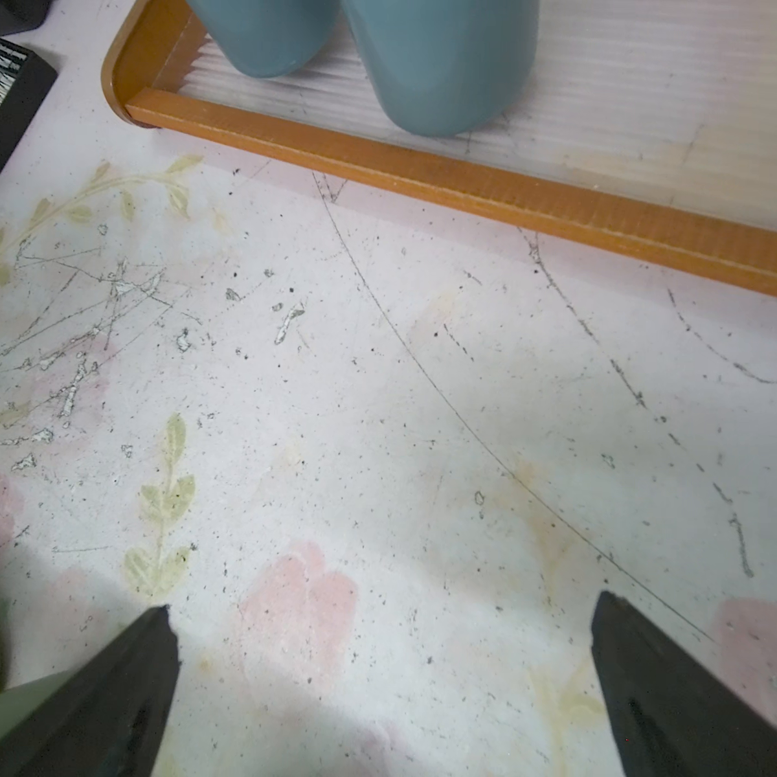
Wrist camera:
The approach-axis offset between the TCP and the blue canister at 445,52 is 5.1 inches.
Measured left/right from the fingertips, the blue canister at 445,52 sits 0.9 inches to the right.
The up/down offset of the blue canister at 445,52 from the tool axis, in the gripper's own frame, is 4.6 inches up.
